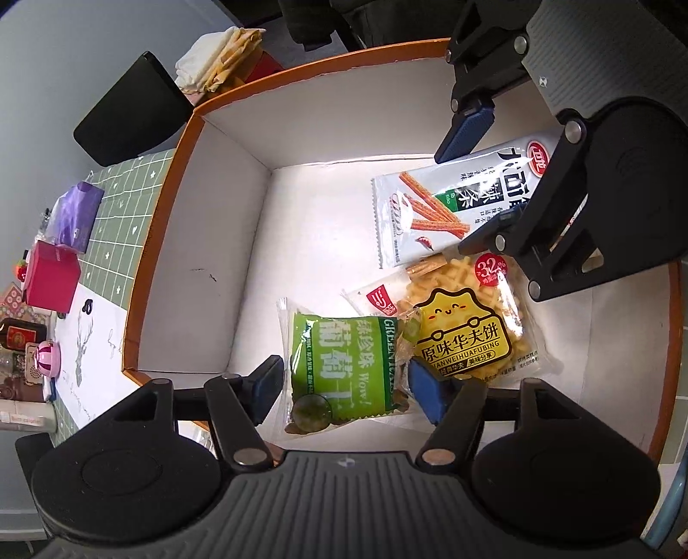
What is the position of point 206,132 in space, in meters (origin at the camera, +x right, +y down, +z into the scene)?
(-0.112, -0.126, 0.221)

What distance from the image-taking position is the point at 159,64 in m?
0.388

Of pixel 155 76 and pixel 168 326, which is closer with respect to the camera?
pixel 168 326

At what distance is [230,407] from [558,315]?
0.634ft

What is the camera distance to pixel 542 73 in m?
0.071

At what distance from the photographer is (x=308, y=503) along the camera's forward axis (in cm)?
4.5

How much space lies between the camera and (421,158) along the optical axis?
0.239m

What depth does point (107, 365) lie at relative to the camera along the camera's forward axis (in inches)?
15.42

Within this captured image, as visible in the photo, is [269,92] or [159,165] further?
[159,165]

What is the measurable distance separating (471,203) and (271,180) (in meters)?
0.208

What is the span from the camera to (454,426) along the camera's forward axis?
0.073m

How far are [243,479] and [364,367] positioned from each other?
0.303ft

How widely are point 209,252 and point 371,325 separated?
0.538 ft

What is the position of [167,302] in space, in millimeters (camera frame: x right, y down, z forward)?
(-131, 11, 210)

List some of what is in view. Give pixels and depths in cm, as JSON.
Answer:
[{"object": "yellow waffle packet", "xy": [468, 335], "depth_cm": 16.8}, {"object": "green raisin packet", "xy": [339, 370], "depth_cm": 13.9}]

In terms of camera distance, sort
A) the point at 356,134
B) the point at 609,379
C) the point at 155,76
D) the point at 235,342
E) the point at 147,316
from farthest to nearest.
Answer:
the point at 155,76, the point at 235,342, the point at 356,134, the point at 147,316, the point at 609,379

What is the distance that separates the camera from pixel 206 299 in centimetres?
24.6

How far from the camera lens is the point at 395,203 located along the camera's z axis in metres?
0.180
